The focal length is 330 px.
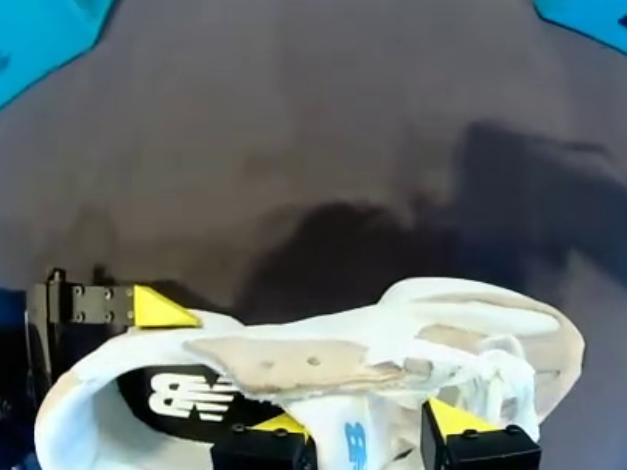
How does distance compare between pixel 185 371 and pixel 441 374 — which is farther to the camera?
pixel 185 371

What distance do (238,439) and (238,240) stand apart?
13.1 centimetres

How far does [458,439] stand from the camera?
72 mm

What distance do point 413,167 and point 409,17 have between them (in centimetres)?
12.9

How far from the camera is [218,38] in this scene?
0.208 m

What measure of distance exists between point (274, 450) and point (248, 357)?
1.16 inches

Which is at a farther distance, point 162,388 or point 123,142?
point 123,142

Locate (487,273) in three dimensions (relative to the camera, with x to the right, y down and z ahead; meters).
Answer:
(0.113, 0.023, 0.192)

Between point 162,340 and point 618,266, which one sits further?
point 618,266

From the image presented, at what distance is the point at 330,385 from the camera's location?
9.2cm

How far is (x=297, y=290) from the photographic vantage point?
0.194m

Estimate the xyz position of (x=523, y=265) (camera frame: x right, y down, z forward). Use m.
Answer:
(0.143, 0.018, 0.192)

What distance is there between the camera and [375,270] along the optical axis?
19.4 cm

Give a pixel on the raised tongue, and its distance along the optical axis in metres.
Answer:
(357, 448), 0.089 metres

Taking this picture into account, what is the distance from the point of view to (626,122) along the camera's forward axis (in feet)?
0.654

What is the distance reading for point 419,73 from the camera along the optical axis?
203 mm

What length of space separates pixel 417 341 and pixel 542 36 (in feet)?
0.977

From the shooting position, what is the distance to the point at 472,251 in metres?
0.193
